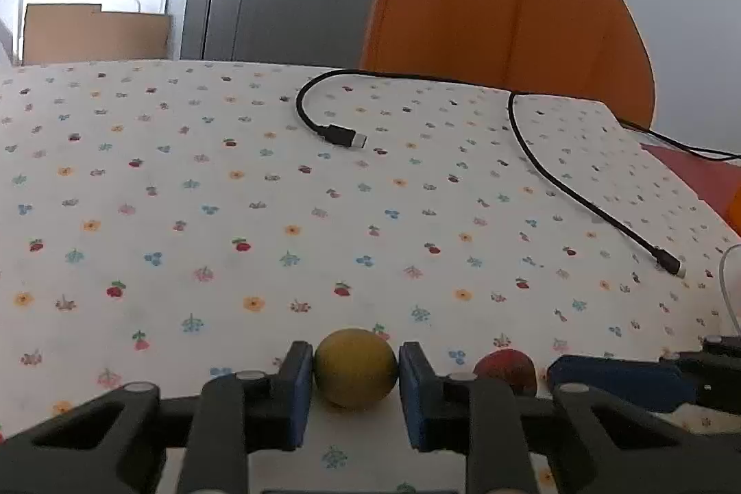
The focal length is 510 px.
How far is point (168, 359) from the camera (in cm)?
15.6
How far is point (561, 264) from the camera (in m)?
0.25
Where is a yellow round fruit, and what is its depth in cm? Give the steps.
Position in the image: (354, 362)
Endpoints: (355, 328), (355, 409)
Apparent span = 409 − 328 = 81 px
True span ≈ 2.5 cm
Distance from the camera = focal length × true span ÷ apparent span = 510 × 2.5 ÷ 81 = 15.7 cm
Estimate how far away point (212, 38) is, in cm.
140.3
